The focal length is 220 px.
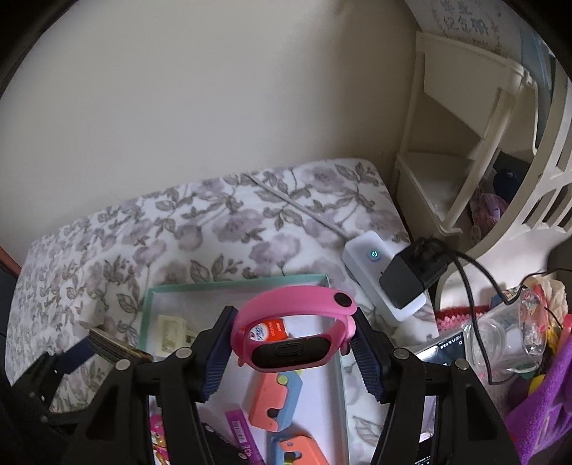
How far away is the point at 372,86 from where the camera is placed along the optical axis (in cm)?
28.4

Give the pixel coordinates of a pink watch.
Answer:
[291, 338]

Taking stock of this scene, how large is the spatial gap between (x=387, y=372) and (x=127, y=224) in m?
0.477

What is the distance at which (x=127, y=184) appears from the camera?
0.373m

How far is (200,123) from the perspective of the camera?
31.8cm

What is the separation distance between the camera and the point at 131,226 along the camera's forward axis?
0.350m

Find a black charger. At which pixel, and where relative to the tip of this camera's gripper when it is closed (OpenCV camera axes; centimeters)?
(411, 277), offset (10.1, -1.5, 3.6)

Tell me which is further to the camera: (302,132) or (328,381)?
(302,132)

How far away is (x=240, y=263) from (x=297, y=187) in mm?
161

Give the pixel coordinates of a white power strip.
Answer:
[379,274]

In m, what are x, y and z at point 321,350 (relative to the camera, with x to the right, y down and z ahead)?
(0.016, 0.051, 0.105)

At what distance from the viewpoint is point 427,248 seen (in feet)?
0.535

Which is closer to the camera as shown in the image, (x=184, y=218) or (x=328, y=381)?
(x=328, y=381)

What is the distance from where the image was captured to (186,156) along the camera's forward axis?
36.1 centimetres

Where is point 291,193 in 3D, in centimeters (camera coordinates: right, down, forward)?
(0.3, -9.5, 34.9)

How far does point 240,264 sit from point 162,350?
0.493ft

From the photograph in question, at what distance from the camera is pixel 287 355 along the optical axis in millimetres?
106

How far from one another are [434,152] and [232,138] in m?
0.432

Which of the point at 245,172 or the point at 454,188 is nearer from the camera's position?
the point at 245,172

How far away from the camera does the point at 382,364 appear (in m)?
0.066
